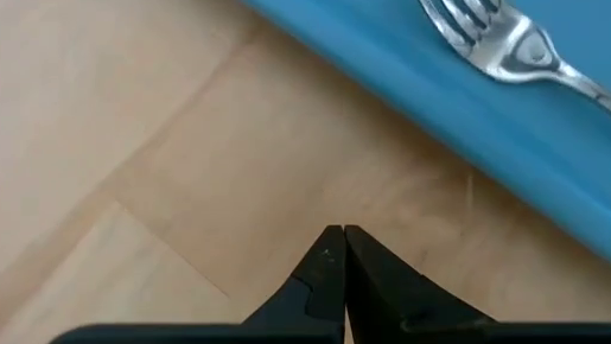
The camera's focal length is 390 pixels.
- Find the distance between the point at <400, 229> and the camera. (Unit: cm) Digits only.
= 11.6
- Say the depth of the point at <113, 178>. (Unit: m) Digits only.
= 0.115
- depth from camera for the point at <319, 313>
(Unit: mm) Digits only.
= 59
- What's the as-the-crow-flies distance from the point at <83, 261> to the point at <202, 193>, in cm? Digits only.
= 4.1
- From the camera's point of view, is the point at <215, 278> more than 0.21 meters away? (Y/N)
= N
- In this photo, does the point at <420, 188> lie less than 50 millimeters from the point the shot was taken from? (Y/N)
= N
